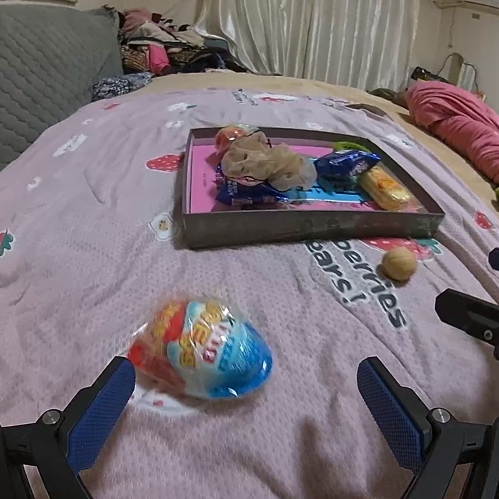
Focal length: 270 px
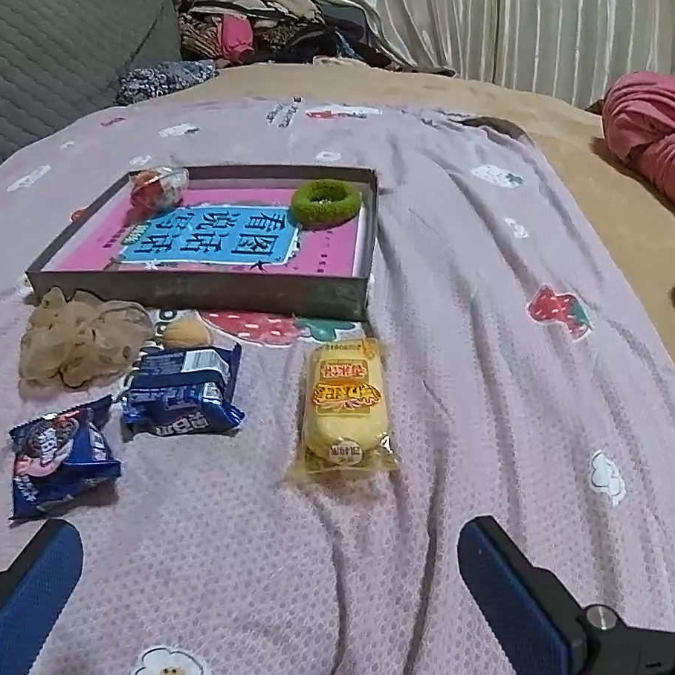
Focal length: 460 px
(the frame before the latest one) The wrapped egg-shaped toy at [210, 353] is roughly 6.3 cm across.
